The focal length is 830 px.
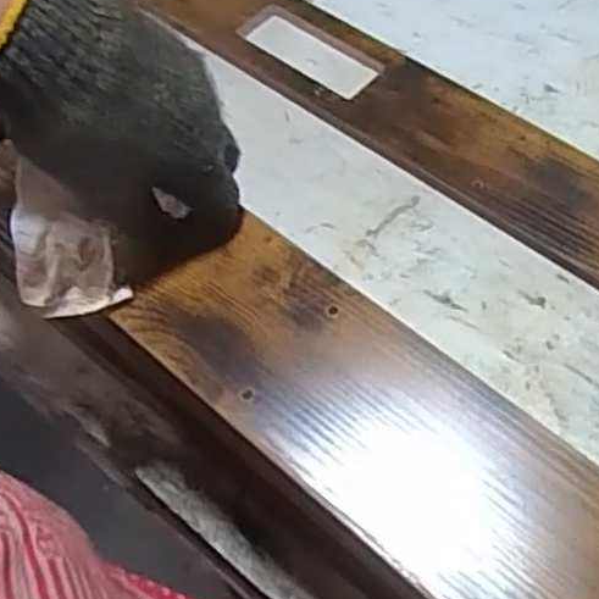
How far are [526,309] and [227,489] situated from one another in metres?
0.22

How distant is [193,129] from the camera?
1.234 feet

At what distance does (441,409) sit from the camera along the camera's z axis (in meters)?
0.36

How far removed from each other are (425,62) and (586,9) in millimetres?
151

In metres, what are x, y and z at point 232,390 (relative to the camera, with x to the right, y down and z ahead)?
(-0.028, 0.040, 0.377)

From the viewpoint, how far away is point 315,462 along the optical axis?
1.167 ft

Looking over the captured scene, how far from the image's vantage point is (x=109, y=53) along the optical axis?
342mm

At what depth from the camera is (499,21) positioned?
0.67 m

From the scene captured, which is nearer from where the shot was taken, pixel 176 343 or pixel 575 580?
pixel 575 580

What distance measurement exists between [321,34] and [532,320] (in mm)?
317

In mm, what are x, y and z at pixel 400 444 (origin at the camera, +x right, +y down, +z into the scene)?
(44, 61, 354)

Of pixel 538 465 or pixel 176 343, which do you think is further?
pixel 176 343

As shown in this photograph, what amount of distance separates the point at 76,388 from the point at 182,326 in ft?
0.59

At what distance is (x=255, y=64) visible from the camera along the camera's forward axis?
2.214 ft

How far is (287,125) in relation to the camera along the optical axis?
0.64 m

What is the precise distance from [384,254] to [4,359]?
25.9cm

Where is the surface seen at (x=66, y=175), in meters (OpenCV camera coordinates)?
(-0.099, -0.055, 0.374)

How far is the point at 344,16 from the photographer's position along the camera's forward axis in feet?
2.29

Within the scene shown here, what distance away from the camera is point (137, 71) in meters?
0.35

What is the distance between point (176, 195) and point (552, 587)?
0.23 metres
